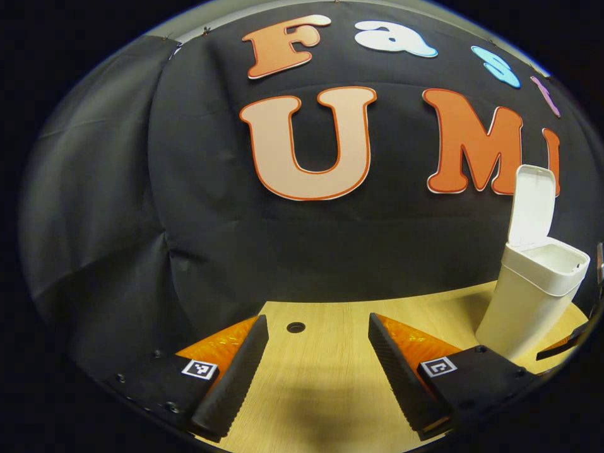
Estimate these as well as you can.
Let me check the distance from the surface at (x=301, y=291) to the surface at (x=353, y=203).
~35.7 centimetres.
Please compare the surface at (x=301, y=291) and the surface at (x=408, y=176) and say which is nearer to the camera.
The surface at (x=408, y=176).
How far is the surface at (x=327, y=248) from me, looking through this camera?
~52.9 centimetres.
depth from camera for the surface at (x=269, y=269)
~59.4 centimetres.
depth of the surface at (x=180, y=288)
~46.6 centimetres.
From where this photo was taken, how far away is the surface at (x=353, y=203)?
~46.1 centimetres.
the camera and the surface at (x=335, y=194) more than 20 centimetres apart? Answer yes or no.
Yes.
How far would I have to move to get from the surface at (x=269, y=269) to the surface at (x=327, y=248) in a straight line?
~19.7 centimetres.
